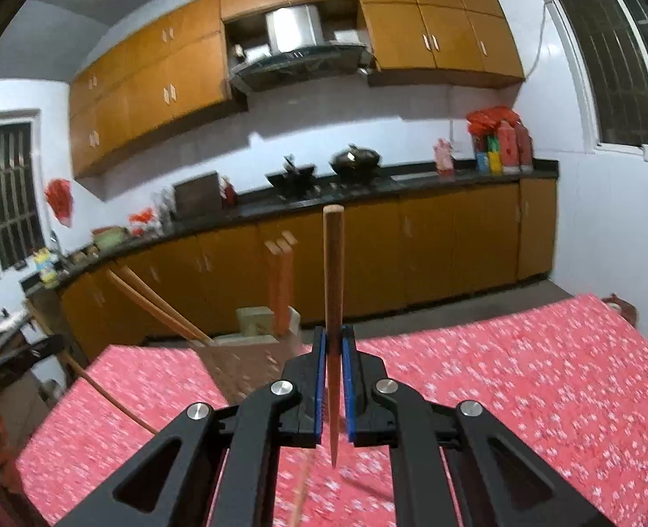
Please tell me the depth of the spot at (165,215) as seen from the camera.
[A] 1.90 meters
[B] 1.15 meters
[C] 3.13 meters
A
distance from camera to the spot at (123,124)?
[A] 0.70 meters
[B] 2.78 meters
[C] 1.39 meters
C
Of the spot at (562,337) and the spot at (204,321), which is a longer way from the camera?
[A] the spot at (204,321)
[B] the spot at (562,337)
A
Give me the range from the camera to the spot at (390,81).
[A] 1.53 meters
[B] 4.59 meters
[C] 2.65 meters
A
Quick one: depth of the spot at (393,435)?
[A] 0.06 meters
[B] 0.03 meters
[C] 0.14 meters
A
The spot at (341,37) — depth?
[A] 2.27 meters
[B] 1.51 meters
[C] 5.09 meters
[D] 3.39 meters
B
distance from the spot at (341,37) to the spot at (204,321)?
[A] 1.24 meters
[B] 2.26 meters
B
